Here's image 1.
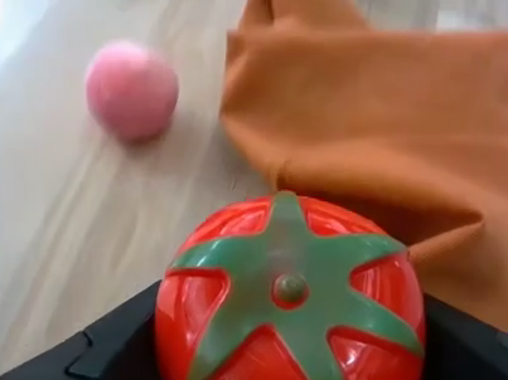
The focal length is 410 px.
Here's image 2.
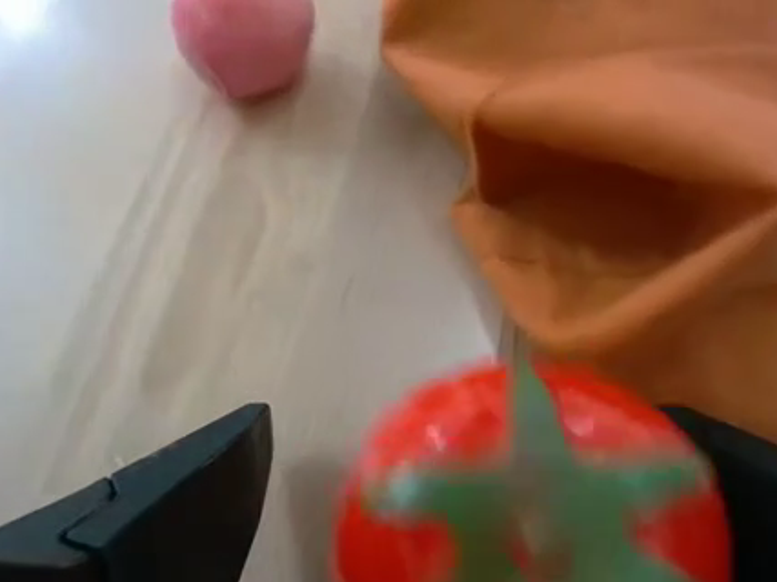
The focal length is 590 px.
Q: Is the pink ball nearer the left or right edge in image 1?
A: left
